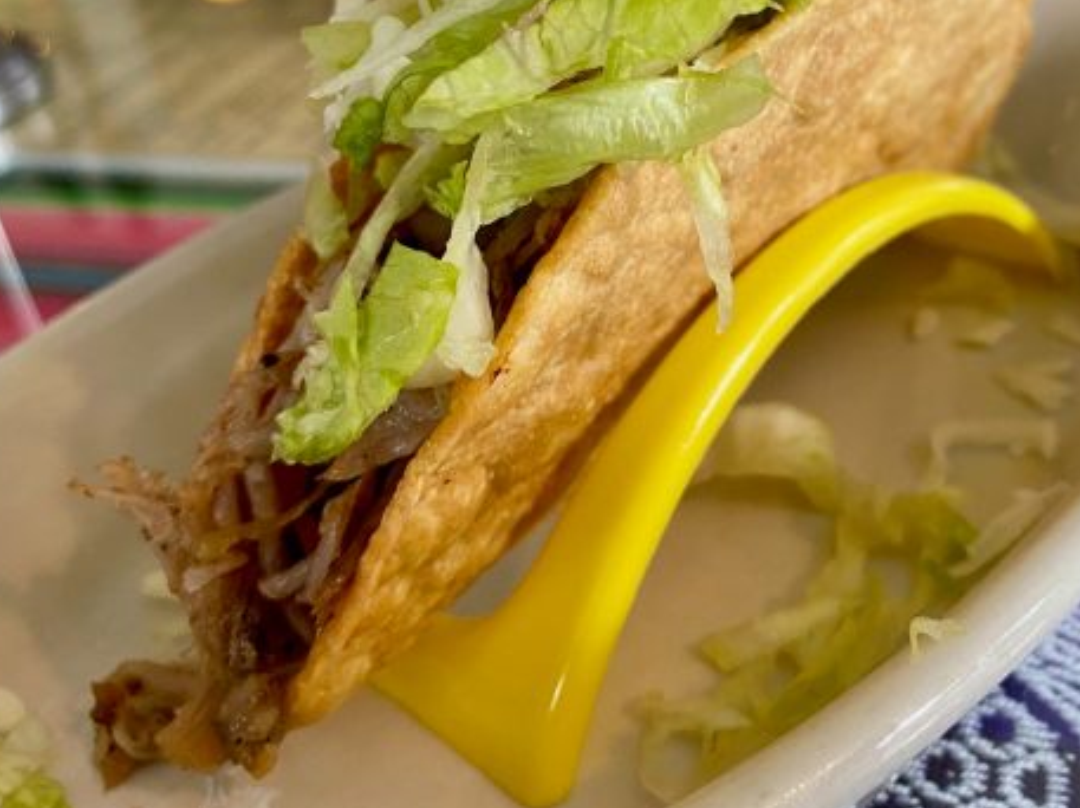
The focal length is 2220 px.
How far does the crispy taco shell at pixel (556, 350) lie from the point of view of this shot, in cm?
Answer:
~22.4 cm
How far into the scene is the yellow plastic stand at pixel (643, 483), counting from the camera, in cm?
Answer:
~22.8 cm
